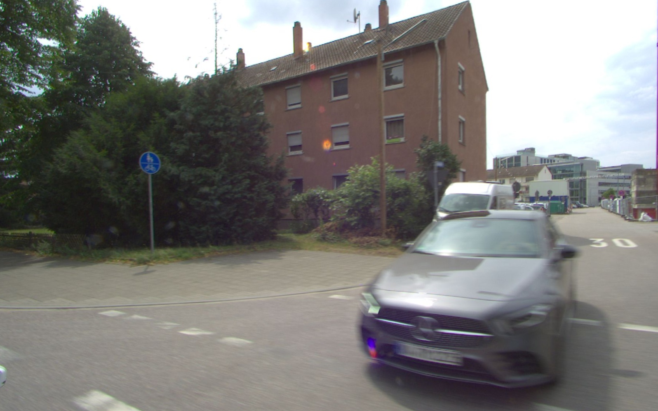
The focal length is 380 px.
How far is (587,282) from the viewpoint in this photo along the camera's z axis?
7.35m

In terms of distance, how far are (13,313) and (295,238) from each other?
433 inches

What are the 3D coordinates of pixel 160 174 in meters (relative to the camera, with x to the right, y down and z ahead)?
(-5.68, -1.00, 13.17)

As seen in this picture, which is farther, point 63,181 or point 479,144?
point 479,144

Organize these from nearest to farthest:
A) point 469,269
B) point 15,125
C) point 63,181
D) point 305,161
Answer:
1. point 469,269
2. point 63,181
3. point 15,125
4. point 305,161

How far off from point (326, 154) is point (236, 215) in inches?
376

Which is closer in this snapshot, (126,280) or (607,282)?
(607,282)

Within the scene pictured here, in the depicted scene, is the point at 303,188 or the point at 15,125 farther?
the point at 303,188

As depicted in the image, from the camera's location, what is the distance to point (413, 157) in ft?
64.8

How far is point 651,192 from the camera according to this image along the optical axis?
31.5m

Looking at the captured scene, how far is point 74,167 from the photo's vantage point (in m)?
12.9

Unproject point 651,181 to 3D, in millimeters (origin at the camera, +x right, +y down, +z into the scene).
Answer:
(27520, -1975, 31522)

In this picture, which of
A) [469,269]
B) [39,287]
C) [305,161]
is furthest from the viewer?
[305,161]

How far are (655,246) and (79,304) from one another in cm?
1717

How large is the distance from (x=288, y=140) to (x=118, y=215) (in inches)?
463

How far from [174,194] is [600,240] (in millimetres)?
17373

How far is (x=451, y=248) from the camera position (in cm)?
550

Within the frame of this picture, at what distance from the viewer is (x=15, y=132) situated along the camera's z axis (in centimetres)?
1710

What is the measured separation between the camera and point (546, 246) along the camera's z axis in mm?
3801

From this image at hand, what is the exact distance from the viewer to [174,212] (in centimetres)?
1458

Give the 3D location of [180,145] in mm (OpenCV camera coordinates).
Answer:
(-5638, -2194, 14864)

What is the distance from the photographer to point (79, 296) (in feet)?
24.6

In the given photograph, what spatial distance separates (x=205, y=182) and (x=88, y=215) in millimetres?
5192
